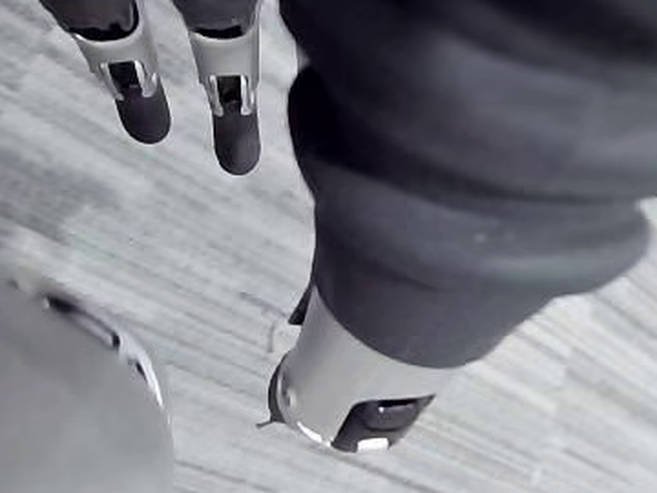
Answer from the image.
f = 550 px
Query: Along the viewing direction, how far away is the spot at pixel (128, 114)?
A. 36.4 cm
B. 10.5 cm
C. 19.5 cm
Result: C
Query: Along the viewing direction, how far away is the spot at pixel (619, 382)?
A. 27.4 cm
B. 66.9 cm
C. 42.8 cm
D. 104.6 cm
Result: D
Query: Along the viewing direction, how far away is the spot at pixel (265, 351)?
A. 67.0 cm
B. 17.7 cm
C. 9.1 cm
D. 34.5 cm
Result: A
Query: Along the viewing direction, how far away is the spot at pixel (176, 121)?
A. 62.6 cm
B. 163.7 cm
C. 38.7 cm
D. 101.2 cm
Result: A
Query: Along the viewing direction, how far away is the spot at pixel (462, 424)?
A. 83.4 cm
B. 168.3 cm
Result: A
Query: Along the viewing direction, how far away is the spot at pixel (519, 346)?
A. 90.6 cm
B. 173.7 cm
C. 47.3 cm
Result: A
